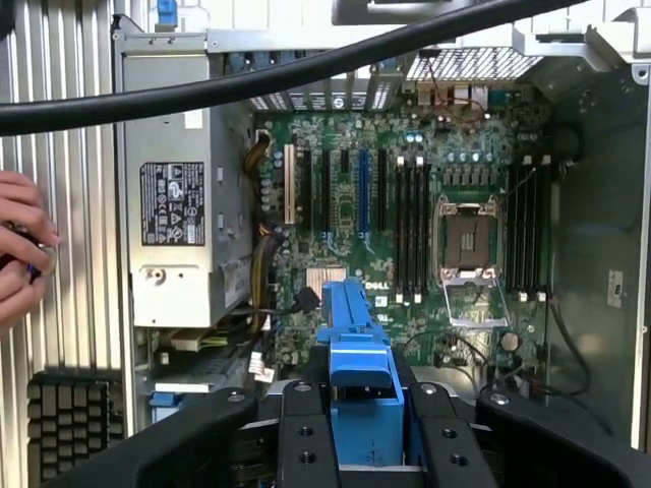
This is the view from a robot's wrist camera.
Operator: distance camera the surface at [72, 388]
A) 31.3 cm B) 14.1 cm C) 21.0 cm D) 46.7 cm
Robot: D)
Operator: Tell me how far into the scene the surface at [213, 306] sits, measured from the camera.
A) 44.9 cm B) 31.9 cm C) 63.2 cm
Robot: B)
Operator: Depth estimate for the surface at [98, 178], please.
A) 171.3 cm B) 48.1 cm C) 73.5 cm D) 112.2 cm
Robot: B)
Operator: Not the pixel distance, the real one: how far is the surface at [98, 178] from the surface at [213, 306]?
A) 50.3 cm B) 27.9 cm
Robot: B)
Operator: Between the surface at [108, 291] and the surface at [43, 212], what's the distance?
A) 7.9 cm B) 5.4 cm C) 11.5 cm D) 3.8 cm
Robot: C)
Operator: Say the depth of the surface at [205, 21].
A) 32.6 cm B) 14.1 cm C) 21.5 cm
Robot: A)
